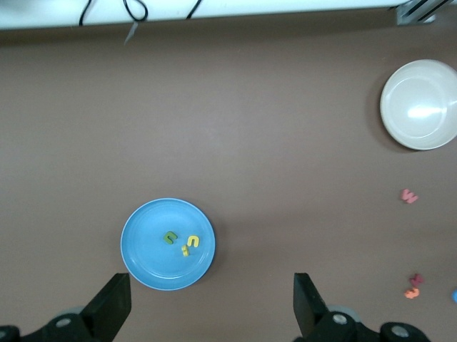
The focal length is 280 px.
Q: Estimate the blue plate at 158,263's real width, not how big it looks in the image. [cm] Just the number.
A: 19.9
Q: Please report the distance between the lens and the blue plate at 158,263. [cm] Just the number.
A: 59.9
